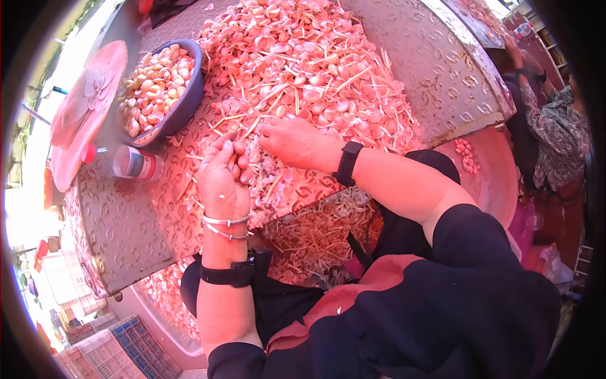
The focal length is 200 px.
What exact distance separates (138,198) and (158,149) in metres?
0.14

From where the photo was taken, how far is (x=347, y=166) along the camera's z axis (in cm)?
26.4

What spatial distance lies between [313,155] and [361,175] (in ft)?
0.26

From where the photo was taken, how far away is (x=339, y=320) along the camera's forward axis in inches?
9.80

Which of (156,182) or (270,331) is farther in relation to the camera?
(156,182)

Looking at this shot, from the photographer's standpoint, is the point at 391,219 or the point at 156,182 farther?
the point at 156,182

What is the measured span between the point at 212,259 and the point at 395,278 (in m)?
0.26

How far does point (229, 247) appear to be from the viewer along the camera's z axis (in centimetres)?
22.7

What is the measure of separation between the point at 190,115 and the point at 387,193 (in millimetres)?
434

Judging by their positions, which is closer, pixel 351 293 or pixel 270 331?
pixel 351 293

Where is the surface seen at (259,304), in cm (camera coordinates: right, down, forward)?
(-7.2, 18.2, 28.9)

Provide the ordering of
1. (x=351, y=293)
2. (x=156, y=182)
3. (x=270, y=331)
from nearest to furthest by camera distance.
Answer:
(x=351, y=293) → (x=270, y=331) → (x=156, y=182)

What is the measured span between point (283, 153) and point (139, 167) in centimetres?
30.6

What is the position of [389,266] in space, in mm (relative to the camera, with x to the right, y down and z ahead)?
(131, 104, 258)

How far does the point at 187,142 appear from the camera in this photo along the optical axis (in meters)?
0.38

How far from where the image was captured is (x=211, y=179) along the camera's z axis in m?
0.21

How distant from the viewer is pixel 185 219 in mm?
380

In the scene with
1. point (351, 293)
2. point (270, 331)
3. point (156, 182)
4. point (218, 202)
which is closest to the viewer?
point (218, 202)

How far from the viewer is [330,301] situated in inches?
11.89

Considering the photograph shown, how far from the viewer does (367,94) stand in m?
0.34

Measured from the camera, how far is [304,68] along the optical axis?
313 millimetres

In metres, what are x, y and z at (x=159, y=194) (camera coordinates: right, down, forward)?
(-0.347, -0.007, 0.382)

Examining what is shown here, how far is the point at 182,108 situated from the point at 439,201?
457mm
